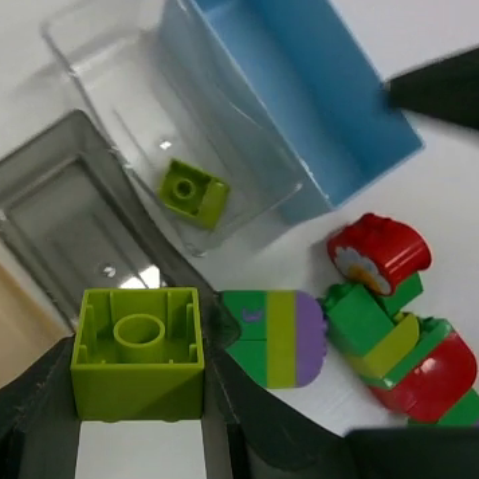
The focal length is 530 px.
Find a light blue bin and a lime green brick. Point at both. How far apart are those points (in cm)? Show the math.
Light blue bin: at (307, 82), depth ≈ 37.4 cm
Lime green brick: at (137, 365), depth ≈ 12.4 cm
Difference in the image plane ≈ 19.6 cm
Depth difference = 37.4 - 12.4 = 25.0 cm
Distance = sqrt(difference in the image plane^2 + depth difference^2) = sqrt(19.6^2 + 25.0^2) = 31.8 cm
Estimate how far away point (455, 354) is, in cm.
35.4
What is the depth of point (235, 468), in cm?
7.4
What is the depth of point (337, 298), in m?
0.35
